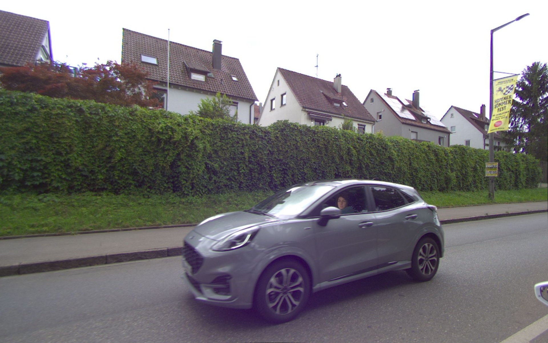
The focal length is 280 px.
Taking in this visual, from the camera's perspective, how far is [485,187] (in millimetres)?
21056

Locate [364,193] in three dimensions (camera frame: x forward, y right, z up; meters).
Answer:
(4.13, 1.29, -0.28)

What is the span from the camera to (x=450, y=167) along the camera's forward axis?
1938 cm

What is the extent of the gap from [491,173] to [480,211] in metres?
7.58

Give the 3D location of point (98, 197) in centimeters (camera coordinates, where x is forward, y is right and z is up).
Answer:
(865, -546, -72)

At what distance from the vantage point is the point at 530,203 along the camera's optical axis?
1682 centimetres

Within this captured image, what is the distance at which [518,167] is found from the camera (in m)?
24.9

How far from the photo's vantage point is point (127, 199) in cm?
907

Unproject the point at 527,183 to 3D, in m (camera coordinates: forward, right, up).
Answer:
(26.30, 23.48, -0.90)

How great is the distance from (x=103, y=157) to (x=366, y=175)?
1215 centimetres

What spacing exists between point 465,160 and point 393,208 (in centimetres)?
1983

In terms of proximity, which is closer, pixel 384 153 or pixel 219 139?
pixel 219 139

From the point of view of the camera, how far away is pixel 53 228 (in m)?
7.03

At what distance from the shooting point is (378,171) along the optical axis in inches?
608

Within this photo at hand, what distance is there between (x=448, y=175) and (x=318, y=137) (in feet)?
34.5

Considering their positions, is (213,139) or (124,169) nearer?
(124,169)

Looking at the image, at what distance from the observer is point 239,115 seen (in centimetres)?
2376

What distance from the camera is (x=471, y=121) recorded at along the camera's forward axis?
151 feet

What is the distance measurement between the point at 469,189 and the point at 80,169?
2273 cm

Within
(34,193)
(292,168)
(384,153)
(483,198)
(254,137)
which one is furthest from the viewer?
(483,198)

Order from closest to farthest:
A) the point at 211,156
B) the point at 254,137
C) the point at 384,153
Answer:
the point at 211,156
the point at 254,137
the point at 384,153

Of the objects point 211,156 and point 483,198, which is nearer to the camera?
point 211,156

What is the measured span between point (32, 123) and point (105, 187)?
265 cm
